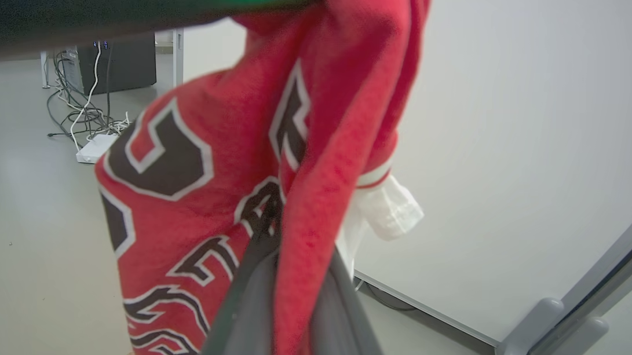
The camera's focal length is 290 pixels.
[request] is the surface at (592, 213) nearer to camera compared to the surface at (106, 85)
Yes or no?
[reply] Yes
[request] is the surface at (493, 13) nearer to camera compared to the surface at (390, 305)
Yes or no?
[reply] Yes
[request] is the surface at (19, 154) nearer to camera compared to the surface at (13, 208)
Yes or no?
[reply] No
[request] If I'm looking through this camera, how far away is the surface at (97, 149)?
[reply] 102.2 cm
